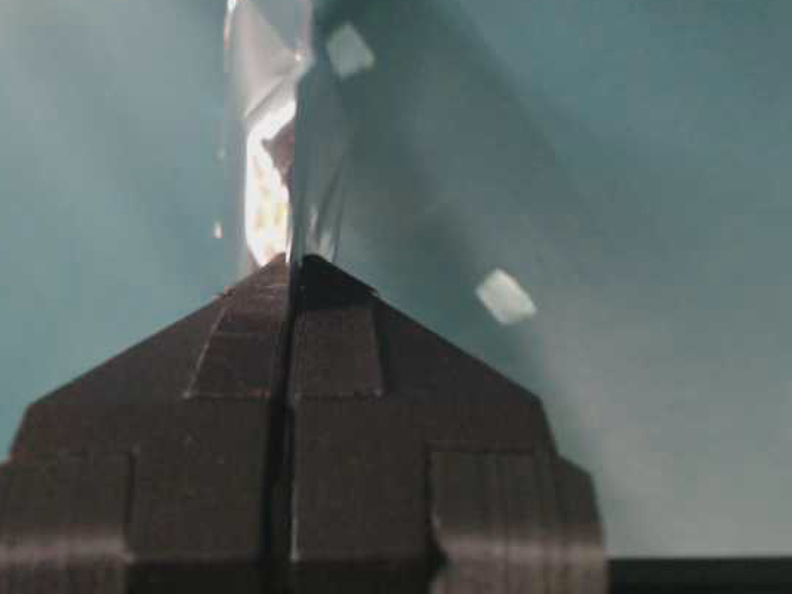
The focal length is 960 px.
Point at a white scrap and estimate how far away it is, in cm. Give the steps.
Pixel: (507, 297)
Endpoints: (485, 276), (524, 321)
Apparent span = √((524 − 485)² + (321 − 276)²) = 60 px
True span ≈ 1.8 cm
Distance = focal length × true span / apparent span = 960 × 1.8 / 60 = 28.8 cm
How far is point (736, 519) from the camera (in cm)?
29.1
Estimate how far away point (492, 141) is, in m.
0.279
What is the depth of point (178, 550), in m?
0.078
